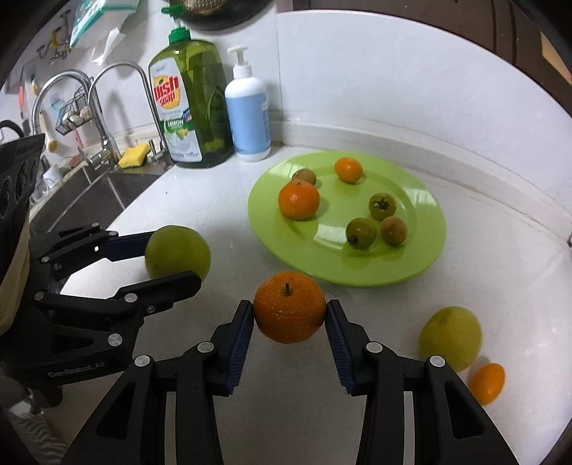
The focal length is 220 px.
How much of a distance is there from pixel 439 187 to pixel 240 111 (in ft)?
1.031

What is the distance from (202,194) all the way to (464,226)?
13.96 inches

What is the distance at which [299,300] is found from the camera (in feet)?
0.347

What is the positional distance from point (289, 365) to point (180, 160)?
0.346 m

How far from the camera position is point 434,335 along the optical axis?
11.3 cm

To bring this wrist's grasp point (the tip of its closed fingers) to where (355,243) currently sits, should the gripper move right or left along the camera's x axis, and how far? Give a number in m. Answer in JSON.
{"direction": "right", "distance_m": 0.056}

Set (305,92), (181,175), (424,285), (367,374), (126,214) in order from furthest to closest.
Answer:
(181,175)
(305,92)
(126,214)
(424,285)
(367,374)

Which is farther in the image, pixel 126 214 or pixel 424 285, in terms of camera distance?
pixel 126 214

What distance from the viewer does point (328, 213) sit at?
23.3 centimetres

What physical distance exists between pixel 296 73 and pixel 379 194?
0.791ft

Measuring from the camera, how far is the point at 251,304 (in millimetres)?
115

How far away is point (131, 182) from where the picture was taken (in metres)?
0.376

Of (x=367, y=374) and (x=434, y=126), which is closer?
(x=367, y=374)

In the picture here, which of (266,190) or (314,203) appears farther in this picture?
(266,190)

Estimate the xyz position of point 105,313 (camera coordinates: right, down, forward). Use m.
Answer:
(-0.085, 0.031, 0.073)

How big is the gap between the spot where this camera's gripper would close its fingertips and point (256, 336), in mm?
48

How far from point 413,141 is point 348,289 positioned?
0.269 meters

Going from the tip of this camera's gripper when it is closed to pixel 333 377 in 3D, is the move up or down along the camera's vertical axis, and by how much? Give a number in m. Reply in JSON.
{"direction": "down", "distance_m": 0.055}

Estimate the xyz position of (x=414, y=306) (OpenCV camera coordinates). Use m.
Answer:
(0.107, 0.051, 0.161)

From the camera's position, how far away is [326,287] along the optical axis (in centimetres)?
17.9

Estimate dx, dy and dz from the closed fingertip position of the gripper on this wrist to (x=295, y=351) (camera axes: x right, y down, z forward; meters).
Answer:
(0.003, 0.039, 0.017)

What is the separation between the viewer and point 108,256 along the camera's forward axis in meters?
0.122

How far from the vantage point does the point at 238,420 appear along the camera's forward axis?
11.2cm

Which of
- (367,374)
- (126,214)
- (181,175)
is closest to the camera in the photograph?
(367,374)

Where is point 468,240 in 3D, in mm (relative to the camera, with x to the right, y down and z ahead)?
(219, -6, 203)

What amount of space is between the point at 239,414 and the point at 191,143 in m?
0.343

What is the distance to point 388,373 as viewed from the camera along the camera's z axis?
6.1 cm
